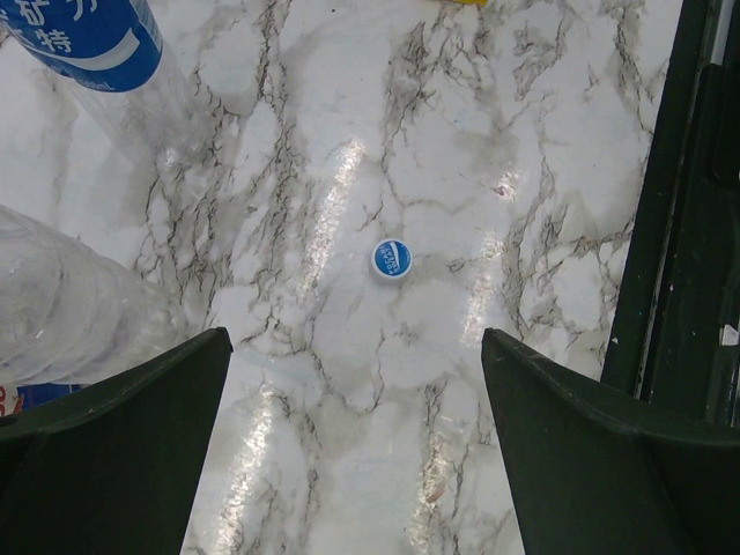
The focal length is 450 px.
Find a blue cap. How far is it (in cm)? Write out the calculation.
Pixel: (391, 259)
Edge pixels: (370, 260), (412, 260)
Span in the image = 412 - 370 = 42 px
Actual span ≈ 2.8 cm
Depth = focal length · actual span / span in the image = 450 · 2.8 / 42 = 30.0 cm
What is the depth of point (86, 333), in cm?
18.0
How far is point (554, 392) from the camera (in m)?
0.092
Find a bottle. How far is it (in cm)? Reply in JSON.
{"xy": [106, 45], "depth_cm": 19.9}
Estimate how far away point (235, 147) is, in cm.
32.9
